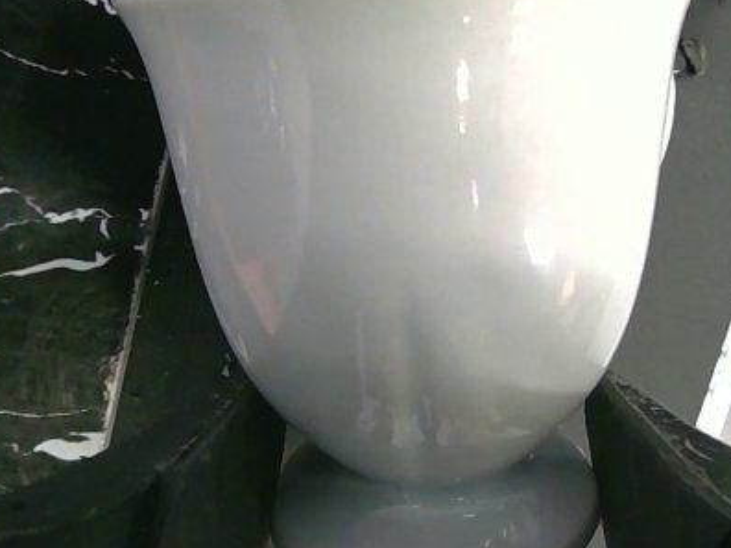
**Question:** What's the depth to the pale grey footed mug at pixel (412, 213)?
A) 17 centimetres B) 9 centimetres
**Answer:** B

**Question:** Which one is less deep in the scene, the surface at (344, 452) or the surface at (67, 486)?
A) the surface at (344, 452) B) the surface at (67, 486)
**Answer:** B

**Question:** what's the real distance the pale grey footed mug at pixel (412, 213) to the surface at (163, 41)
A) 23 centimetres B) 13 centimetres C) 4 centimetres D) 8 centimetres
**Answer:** C

